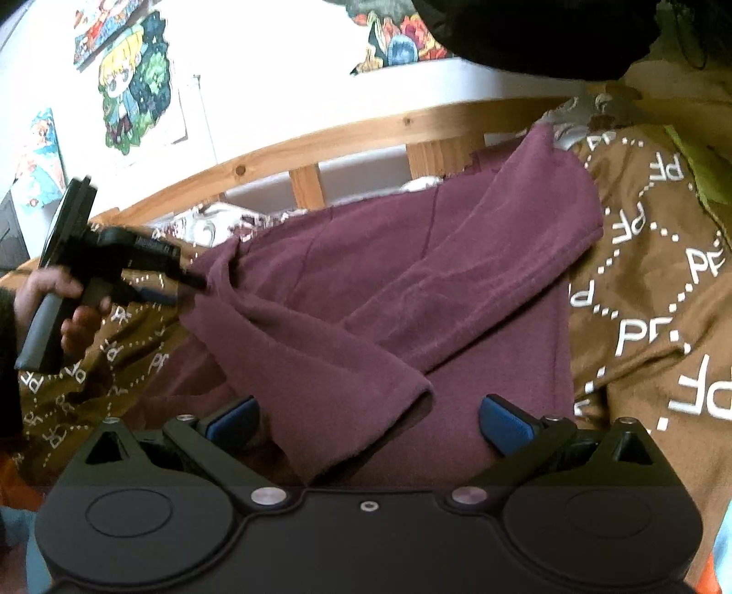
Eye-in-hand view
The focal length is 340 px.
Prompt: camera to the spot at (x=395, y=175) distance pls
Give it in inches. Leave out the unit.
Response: 19.7

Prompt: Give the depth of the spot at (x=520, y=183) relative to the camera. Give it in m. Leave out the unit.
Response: 0.244

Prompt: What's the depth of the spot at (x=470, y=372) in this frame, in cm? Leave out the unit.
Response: 18.0

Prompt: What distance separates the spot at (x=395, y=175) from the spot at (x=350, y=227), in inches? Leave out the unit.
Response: 8.6

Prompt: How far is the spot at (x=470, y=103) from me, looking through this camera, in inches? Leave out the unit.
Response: 16.0

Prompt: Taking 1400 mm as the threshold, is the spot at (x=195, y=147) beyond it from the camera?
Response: No

